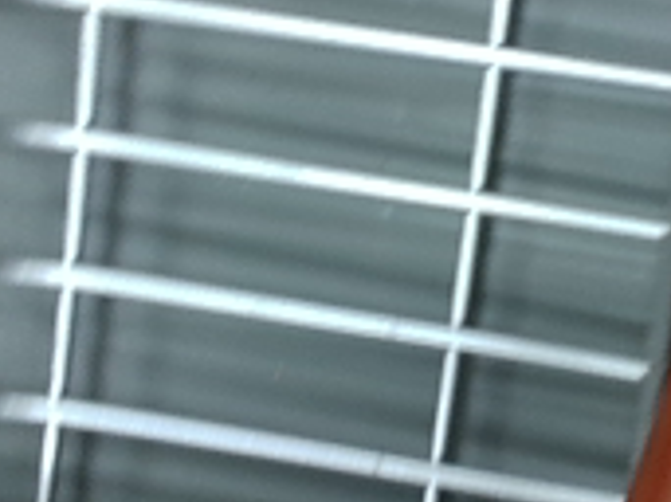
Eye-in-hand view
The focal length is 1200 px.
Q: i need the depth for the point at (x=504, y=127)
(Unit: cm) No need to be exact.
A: 26
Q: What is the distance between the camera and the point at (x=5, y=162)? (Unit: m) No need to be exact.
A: 0.29
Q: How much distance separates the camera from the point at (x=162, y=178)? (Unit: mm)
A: 276
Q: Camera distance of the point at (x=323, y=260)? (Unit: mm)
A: 272
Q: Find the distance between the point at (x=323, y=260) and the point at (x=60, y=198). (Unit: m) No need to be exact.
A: 0.06
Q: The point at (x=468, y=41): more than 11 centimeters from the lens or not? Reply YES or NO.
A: YES
